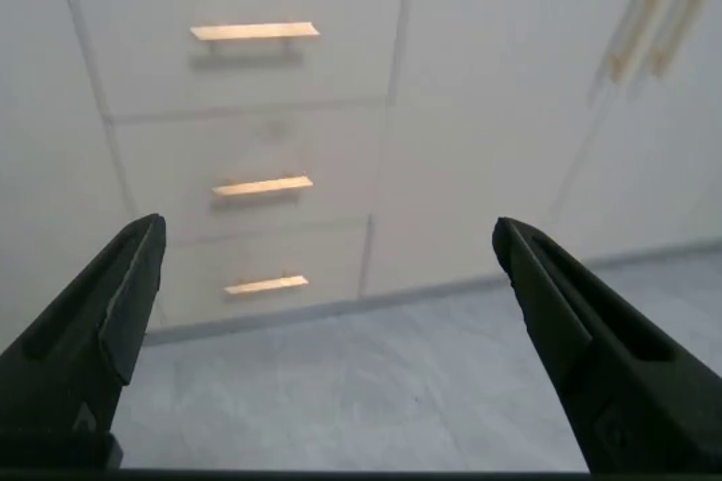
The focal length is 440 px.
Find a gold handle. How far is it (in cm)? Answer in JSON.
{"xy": [297, 28], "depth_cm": 55.5}
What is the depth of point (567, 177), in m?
0.869
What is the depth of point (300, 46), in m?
0.576
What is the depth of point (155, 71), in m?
0.551
